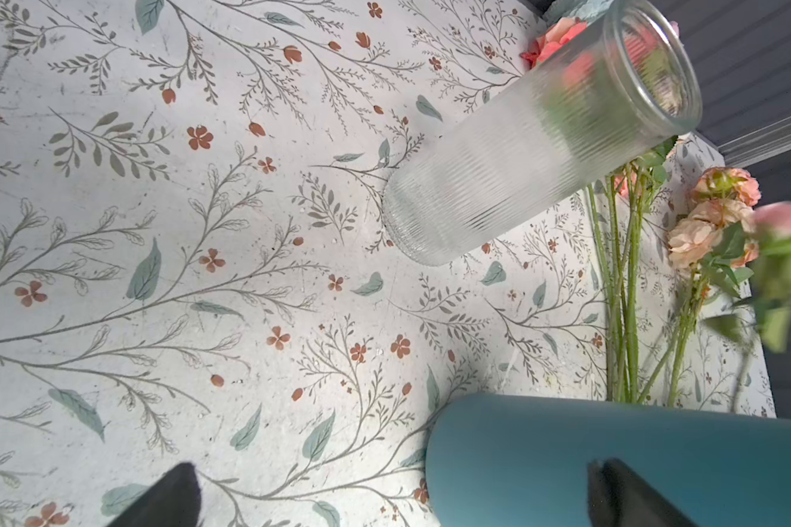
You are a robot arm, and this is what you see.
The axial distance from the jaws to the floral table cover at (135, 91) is 21.2cm.
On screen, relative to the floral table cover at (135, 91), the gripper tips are lower.
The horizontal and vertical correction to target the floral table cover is 16.3cm left and 6.0cm up.
